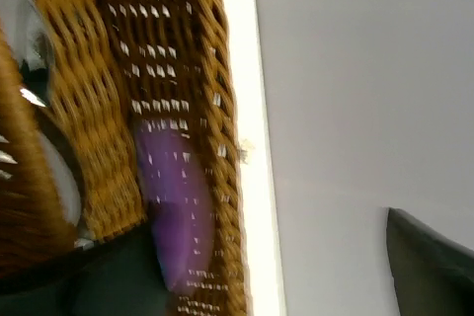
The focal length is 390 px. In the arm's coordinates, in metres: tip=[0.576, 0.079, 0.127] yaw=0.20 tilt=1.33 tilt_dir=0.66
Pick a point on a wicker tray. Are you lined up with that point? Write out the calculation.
Wicker tray: pixel (128, 0)
Spot straight below the gripper: (89, 186)
Offset right in the picture ≈ 0.030 m
Offset up in the picture ≈ 0.076 m
Picture right, in the arm's axes = (cos(yaw), sin(yaw)) = (cos(0.20), sin(0.20)) = (0.980, 0.199)
Picture up, in the arm's axes = (-sin(yaw), cos(yaw)) = (-0.199, 0.980)
Move = offset right × picture right + offset up × picture up = 0.030 × (0.980, 0.199) + 0.076 × (-0.199, 0.980) = (0.014, 0.080) m
Goal = tip + move = (0.576, 0.079) + (0.014, 0.080) = (0.590, 0.159) m
Distance to move = √(0.014² + 0.080²) = 0.081 m
Lined up (within 0.02 m)? 0.081 ≥ 0.02, so no
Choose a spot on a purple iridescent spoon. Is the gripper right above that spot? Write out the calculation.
Purple iridescent spoon: pixel (175, 185)
Spot straight below the gripper: (89, 186)
Offset right in the picture ≈ 0.037 m
Offset up in the picture ≈ -0.015 m
Picture right, in the arm's axes = (cos(yaw), sin(yaw)) = (cos(0.20), sin(0.20)) = (0.980, 0.199)
Picture up, in the arm's axes = (-sin(yaw), cos(yaw)) = (-0.199, 0.980)
Move = offset right × picture right + offset up × picture up = 0.037 × (0.980, 0.199) + (-0.015) × (-0.199, 0.980) = (0.039, -0.007) m
Goal = tip + move = (0.576, 0.079) + (0.039, -0.007) = (0.615, 0.072) m
Distance to move = √(0.039² + (-0.007)²) = 0.040 m
Lined up (within 0.02 m)? 0.040 ≥ 0.02, so no
